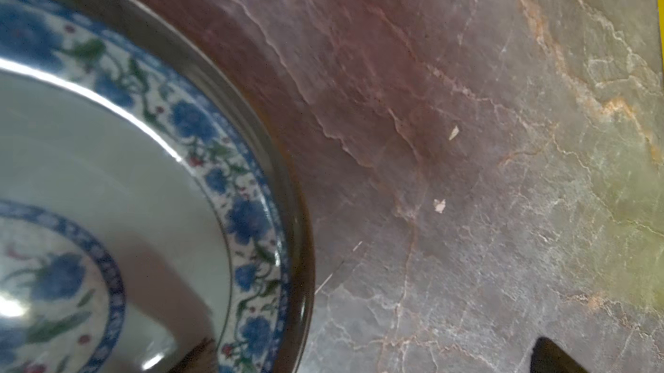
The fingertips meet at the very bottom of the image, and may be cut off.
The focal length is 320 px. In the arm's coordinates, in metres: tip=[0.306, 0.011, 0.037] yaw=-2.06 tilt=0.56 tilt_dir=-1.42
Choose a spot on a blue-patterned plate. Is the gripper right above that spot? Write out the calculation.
Blue-patterned plate: at (70, 188)
Where the gripper would land: (336, 310)
Gap right in the image ≈ -0.069 m
Gap up in the image ≈ 0.051 m
Image right, in the arm's axes = (cos(yaw), sin(yaw)) = (cos(-2.06), sin(-2.06)) = (-0.470, -0.883)
Image up, in the arm's axes = (-sin(yaw), cos(yaw)) = (0.883, -0.470)
Move = gap right * image right + gap up * image up = -0.069 * (-0.470, -0.883) + 0.051 * (0.883, -0.470) = (0.077, 0.037) m
Target = tip + move = (0.306, 0.011) + (0.077, 0.037) = (0.383, 0.048) m
Distance to move = sqrt(0.077^2 + 0.037^2) = 0.085 m
Lined up (within 0.02 m)? 0.085 >= 0.02, so no
